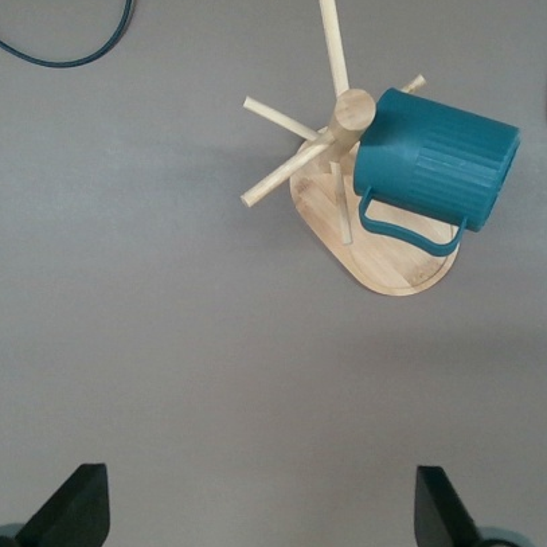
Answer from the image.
Left or right: which way must the jaws travel to line up with the cup?
right
Robot, how far forward along the gripper's axis is the cup from your fingertips? A rough figure will do.
200mm
